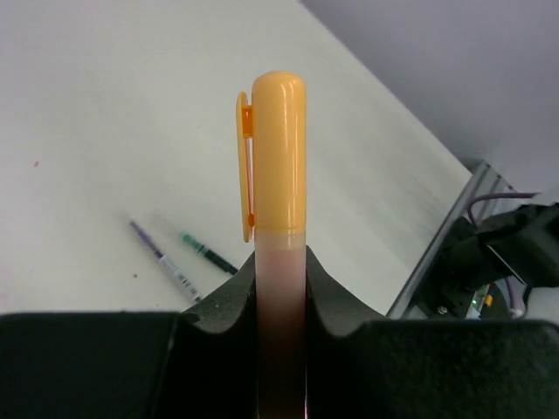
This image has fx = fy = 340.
Give me the depth of pixel (265, 329). In m, please.

0.095 metres

Is pixel (225, 103) nearer to the point the photo was taken from than pixel (67, 266)? Answer yes or no.

no

Let me know the depth of pixel (28, 271). In m, please.

0.264 metres

is pixel (541, 269) nearer to camera compared to pixel (331, 304)
Answer yes or no.

no

Can you tell how far pixel (341, 55) is from the camera, in m?

0.635 metres

Estimate the real-world distance between pixel (265, 329) and pixel (28, 271). In m, please.

0.258 metres

Straight-line distance, pixel (67, 266) to pixel (341, 55), in m?

0.567 metres

Can you estimate how far pixel (331, 304) is from pixel (225, 103), in m?

0.404 metres

